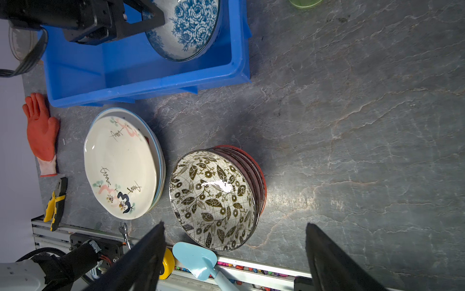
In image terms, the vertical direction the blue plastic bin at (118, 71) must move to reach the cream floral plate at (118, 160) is down.
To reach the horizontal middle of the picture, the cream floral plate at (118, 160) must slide right.
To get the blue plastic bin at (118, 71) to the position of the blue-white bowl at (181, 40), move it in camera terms 6.8 inches right, 0.1 inches up and 4.2 inches back.
